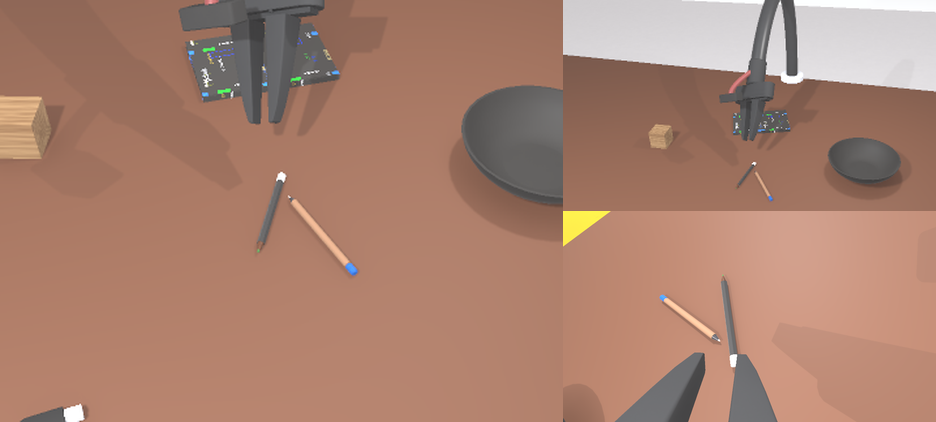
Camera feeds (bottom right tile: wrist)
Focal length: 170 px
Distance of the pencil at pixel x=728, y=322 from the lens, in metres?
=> ~0.192 m.
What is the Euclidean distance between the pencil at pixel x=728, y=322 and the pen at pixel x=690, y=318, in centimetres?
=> ~5.7 cm.
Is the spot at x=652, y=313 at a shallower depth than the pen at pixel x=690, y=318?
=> No.
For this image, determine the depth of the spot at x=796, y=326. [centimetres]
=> ~17.2 cm.
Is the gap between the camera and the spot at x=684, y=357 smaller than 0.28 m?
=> Yes.
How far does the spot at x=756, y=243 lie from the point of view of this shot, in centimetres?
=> ~22.7 cm.
